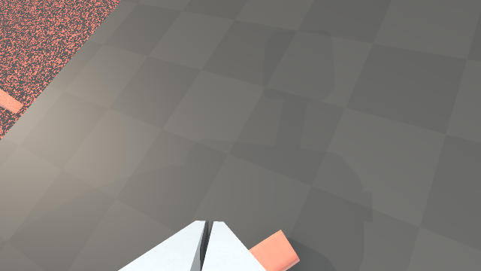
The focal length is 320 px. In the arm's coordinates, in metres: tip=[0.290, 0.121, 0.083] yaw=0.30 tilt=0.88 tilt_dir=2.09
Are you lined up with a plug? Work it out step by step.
Plug: at (275, 253)
Where the gripper would land, going straight down: (250, 267)
Gap right in the image ~ 0.013 m
Gap up in the image ~ 0.007 m
Image right, in the arm's axes = (cos(yaw), sin(yaw)) = (cos(0.30), sin(0.30)) = (0.955, 0.296)
Image up, in the arm's axes = (-sin(yaw), cos(yaw)) = (-0.296, 0.955)
Move = gap right * image right + gap up * image up = 0.013 * (0.955, 0.296) + 0.007 * (-0.296, 0.955) = (0.010, 0.011) m
Target = tip + move = (0.290, 0.121) + (0.010, 0.011) = (0.300, 0.132) m
Distance to move = sqrt(0.010**2 + 0.011**2) = 0.015 m
Lined up (within 0.02 m)? 0.015 < 0.02, so yes
